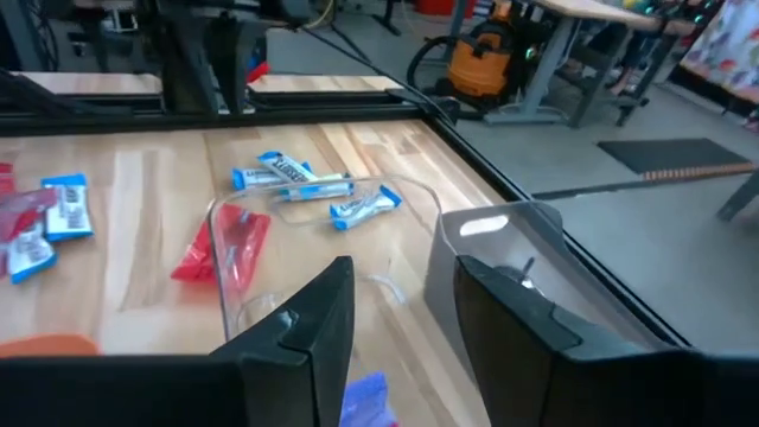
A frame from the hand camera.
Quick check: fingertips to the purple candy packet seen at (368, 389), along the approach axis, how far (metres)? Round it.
~0.10 m.

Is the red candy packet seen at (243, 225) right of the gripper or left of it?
Left.

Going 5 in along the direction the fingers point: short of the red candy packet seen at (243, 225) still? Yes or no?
Yes.

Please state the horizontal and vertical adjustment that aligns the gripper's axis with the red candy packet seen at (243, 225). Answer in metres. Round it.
Left by 0.14 m, down by 0.09 m.

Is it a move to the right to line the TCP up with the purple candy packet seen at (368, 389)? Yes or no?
No.

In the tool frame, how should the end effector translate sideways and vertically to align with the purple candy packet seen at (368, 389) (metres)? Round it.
Left by 0.02 m, down by 0.15 m.

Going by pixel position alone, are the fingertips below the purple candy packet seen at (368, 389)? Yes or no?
No.

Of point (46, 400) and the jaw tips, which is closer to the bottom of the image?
Point (46, 400).

